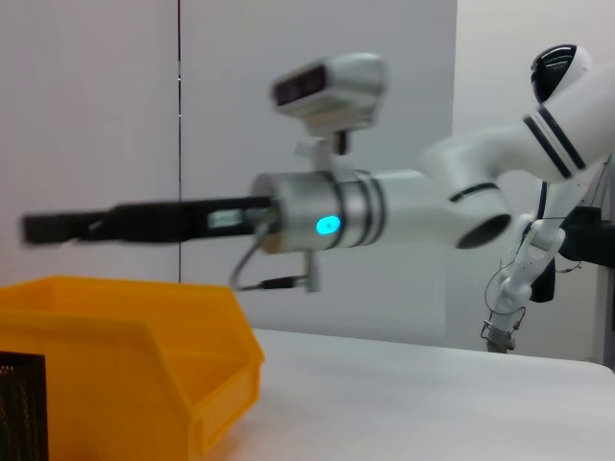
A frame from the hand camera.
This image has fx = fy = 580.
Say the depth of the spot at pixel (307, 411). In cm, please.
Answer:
About 54.8 centimetres from the camera.
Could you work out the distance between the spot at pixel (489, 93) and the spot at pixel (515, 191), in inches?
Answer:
Straight line: 15.6 inches.
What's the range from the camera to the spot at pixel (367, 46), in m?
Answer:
0.802 metres from the camera.
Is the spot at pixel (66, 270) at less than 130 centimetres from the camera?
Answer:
yes
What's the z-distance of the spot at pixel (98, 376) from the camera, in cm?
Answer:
The camera is 40.3 centimetres from the spot at pixel (98, 376).
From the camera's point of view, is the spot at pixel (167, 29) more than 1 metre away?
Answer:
no
